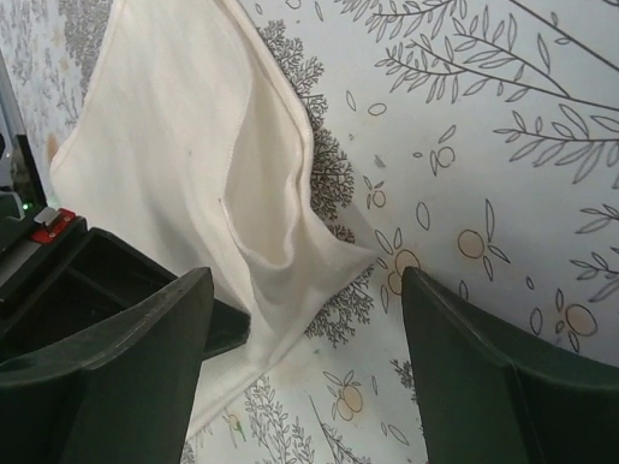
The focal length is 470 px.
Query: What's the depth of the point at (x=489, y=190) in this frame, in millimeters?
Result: Approx. 130 mm
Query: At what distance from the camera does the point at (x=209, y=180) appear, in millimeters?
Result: Approx. 227 mm
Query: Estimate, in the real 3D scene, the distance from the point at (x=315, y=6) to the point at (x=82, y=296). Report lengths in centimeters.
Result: Approx. 14.5 cm
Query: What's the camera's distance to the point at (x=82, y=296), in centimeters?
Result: Approx. 19.2 cm
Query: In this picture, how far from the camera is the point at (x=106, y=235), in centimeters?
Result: Approx. 20.3 cm
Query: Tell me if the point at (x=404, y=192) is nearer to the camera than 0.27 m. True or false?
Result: True
